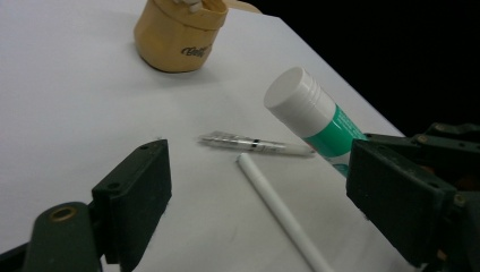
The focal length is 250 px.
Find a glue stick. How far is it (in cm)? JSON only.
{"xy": [297, 101], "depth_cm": 11.3}
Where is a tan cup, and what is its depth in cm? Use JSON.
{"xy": [176, 32], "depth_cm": 23.5}
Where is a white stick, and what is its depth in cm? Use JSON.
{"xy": [315, 258], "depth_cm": 19.2}
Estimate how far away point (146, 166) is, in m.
0.08
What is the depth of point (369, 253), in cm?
23.7
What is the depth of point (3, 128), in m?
0.16
